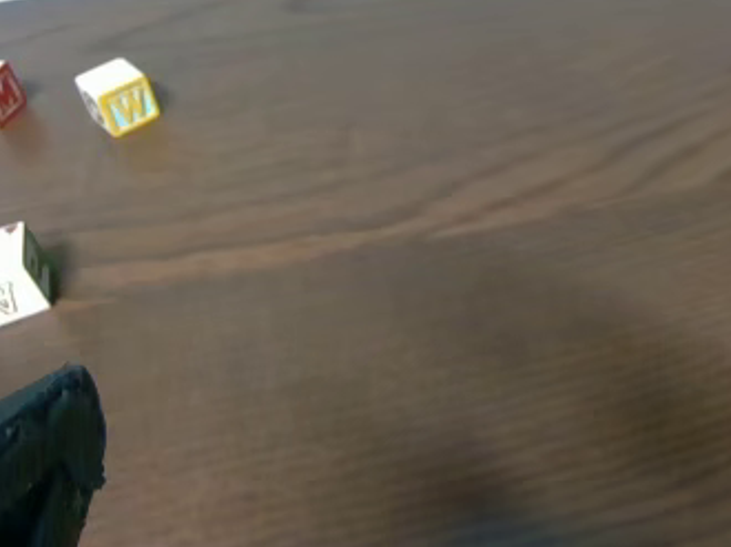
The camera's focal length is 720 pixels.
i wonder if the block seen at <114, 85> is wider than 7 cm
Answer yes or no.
no

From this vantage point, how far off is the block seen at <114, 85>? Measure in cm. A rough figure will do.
around 40 cm

